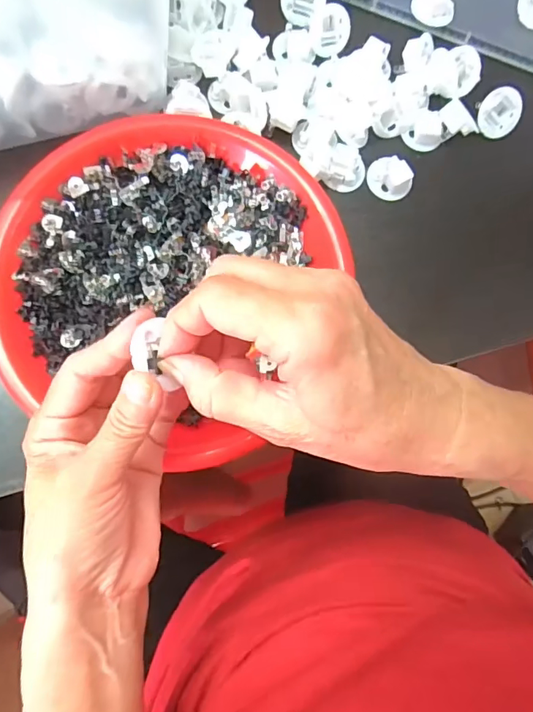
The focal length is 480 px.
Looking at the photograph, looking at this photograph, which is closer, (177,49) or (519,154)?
(177,49)

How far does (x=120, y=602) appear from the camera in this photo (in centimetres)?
22.5

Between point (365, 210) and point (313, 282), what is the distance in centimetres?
38.1

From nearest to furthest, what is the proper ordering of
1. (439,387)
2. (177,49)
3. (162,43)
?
1. (439,387)
2. (162,43)
3. (177,49)

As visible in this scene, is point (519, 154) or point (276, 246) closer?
point (276, 246)

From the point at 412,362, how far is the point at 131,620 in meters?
0.179

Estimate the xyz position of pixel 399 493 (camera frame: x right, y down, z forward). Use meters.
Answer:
(0.149, 0.154, 0.536)

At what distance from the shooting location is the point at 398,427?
0.187 metres

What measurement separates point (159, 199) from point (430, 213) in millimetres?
300

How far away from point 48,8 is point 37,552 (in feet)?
0.978

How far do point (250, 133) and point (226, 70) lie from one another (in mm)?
59

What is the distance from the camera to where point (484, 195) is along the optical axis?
458 millimetres

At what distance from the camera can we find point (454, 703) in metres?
0.207

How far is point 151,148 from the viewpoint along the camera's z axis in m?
0.327

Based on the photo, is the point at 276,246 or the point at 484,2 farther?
the point at 484,2

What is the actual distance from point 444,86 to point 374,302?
24.1 cm

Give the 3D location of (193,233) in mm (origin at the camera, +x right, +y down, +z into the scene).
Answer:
(-49, -84, 326)

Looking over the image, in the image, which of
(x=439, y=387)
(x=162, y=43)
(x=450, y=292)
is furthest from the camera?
(x=450, y=292)

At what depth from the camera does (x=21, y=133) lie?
1.091ft

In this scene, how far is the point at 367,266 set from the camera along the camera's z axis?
547 mm

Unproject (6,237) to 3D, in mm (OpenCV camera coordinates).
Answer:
(-168, -77, 310)

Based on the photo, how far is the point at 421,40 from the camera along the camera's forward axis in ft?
1.168

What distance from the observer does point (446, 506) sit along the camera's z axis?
512 millimetres
